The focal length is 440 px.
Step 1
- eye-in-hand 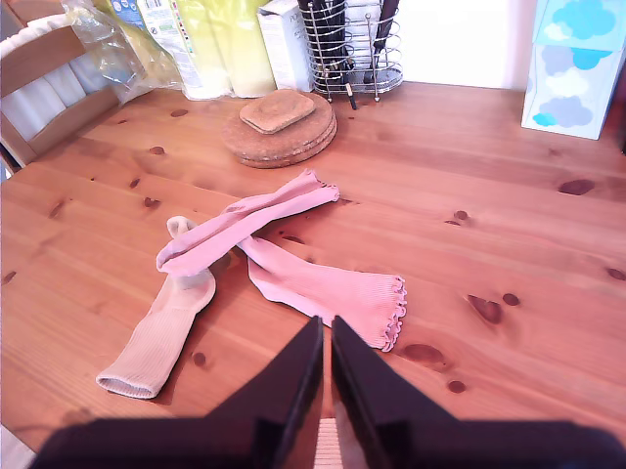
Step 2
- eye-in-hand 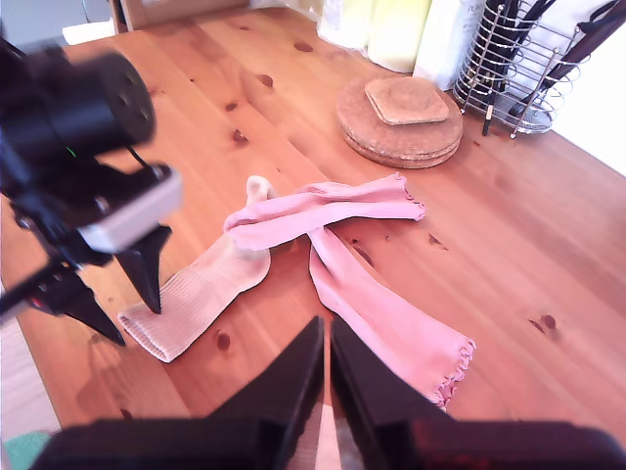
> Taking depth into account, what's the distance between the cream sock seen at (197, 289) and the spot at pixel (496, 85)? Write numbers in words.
twenty inches
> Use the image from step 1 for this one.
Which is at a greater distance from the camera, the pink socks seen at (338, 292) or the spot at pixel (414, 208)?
the spot at pixel (414, 208)
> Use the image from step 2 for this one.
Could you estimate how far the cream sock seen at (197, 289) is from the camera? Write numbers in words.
seventeen inches
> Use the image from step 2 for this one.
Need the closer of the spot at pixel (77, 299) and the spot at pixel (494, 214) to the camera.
the spot at pixel (77, 299)
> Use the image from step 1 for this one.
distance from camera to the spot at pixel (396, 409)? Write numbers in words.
three inches
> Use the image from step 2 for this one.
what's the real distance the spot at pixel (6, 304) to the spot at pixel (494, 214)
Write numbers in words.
twenty inches
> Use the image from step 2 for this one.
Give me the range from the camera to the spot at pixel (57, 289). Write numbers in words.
twelve inches
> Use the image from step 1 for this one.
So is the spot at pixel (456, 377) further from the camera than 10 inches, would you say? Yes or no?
yes
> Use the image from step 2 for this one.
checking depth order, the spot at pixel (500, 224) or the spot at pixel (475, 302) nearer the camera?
the spot at pixel (475, 302)
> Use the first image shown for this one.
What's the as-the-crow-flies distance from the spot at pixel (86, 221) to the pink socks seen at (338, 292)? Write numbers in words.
sixteen inches
